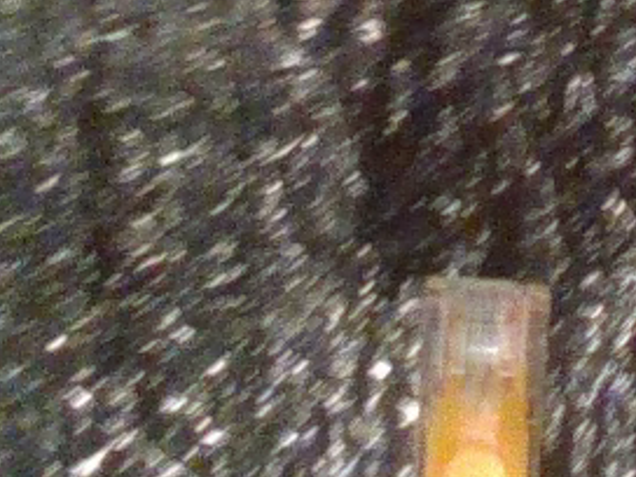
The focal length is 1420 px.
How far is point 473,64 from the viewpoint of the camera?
195 millimetres

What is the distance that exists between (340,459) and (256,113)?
0.188 ft

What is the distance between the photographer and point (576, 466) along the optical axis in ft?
0.725

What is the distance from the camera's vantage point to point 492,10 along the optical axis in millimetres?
192

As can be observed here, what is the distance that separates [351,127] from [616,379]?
58mm

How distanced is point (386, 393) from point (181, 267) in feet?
0.120

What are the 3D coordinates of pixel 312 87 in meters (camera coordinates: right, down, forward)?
(-0.001, -0.021, 0.197)

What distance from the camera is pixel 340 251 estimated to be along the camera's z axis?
0.678 feet

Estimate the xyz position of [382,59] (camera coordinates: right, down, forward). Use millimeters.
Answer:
(9, -24, 195)

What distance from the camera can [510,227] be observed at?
20.5 cm

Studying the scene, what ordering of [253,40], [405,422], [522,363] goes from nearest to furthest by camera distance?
1. [522,363]
2. [253,40]
3. [405,422]

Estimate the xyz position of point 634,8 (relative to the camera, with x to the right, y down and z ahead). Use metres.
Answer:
(0.043, -0.032, 0.192)

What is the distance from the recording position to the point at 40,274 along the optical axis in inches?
8.21

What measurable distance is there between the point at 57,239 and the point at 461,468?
94 mm

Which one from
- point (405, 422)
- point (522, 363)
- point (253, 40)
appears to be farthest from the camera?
point (405, 422)

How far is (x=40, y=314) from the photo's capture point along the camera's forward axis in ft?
0.693

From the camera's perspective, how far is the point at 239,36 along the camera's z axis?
0.194 meters

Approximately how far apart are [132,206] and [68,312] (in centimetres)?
1.9

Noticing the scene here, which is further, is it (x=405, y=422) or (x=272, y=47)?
(x=405, y=422)

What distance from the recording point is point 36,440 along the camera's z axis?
0.219 meters

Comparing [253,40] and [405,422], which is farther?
[405,422]

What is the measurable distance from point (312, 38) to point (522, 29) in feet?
0.094

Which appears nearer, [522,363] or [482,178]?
[522,363]
